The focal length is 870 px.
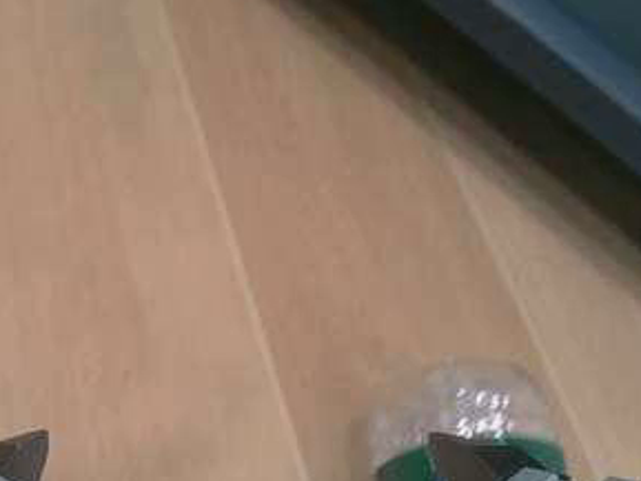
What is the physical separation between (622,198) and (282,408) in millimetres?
278

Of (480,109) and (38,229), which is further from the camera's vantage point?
(480,109)

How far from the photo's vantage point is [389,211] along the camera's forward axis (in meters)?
0.396

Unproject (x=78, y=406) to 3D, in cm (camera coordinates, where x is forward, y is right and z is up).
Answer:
(26.5, -7.6, -5.3)

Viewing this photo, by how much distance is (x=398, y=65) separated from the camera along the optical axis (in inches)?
18.35

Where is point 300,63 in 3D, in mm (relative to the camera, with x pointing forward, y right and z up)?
(424, -11, 86)

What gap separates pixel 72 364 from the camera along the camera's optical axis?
27.2 cm

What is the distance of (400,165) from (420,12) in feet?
0.422

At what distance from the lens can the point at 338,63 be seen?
0.439 meters

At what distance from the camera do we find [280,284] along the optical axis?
0.338 meters

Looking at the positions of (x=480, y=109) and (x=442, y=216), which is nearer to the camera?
(x=442, y=216)

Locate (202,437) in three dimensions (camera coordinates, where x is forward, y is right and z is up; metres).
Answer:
(0.283, -0.039, -0.065)

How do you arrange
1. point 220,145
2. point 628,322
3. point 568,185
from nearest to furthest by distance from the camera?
1. point 220,145
2. point 628,322
3. point 568,185

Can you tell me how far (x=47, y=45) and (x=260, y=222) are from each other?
113 mm

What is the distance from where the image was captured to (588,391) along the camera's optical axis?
1.305 feet

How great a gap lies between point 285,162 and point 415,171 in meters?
0.074

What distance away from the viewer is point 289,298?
0.337m

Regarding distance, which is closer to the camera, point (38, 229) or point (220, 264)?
point (38, 229)

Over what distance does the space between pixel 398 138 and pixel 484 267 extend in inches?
2.95

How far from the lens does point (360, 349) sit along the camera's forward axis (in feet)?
1.120

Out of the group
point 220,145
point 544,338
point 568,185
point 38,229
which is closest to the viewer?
point 38,229

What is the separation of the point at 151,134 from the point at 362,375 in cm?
12.7

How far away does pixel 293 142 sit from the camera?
1.273ft
